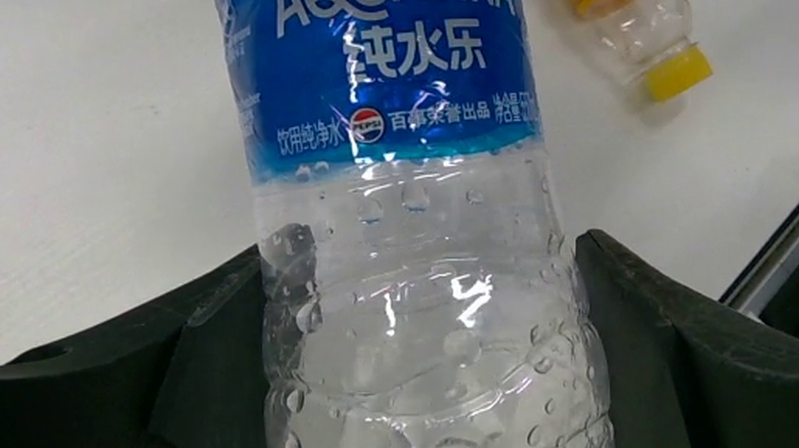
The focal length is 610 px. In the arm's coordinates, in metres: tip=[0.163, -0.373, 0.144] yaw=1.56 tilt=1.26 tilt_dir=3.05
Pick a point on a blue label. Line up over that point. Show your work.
Blue label: at (379, 58)
Spot straight below the gripper: (447, 242)
Offset right in the picture ~ -0.021 m
Offset up in the picture ~ 0.014 m
Picture right, in the arm's axes = (cos(yaw), sin(yaw)) = (cos(1.56), sin(1.56)) = (0.011, 1.000)
Picture up, in the arm's axes = (-sin(yaw), cos(yaw)) = (-1.000, 0.011)
Move = offset right * picture right + offset up * picture up = -0.021 * (0.011, 1.000) + 0.014 * (-1.000, 0.011) = (-0.014, -0.021) m
New position = tip + move = (0.163, -0.373) + (-0.014, -0.021) = (0.149, -0.394) m
Length of the move = sqrt((-0.014)**2 + (-0.021)**2) = 0.025 m
Lined up already (within 0.02 m)? 0.025 >= 0.02, so no
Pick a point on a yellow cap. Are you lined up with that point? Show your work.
Yellow cap: at (678, 73)
Spot straight below the gripper: (447, 242)
Offset right in the picture ~ 0.138 m
Offset up in the picture ~ 0.119 m
Picture right, in the arm's axes = (cos(yaw), sin(yaw)) = (cos(1.56), sin(1.56)) = (0.011, 1.000)
Picture up, in the arm's axes = (-sin(yaw), cos(yaw)) = (-1.000, 0.011)
Move = offset right * picture right + offset up * picture up = 0.138 * (0.011, 1.000) + 0.119 * (-1.000, 0.011) = (-0.117, 0.139) m
New position = tip + move = (0.163, -0.373) + (-0.117, 0.139) = (0.046, -0.234) m
Length of the move = sqrt((-0.117)**2 + 0.139**2) = 0.182 m
Lined up (within 0.02 m)? 0.182 >= 0.02, so no
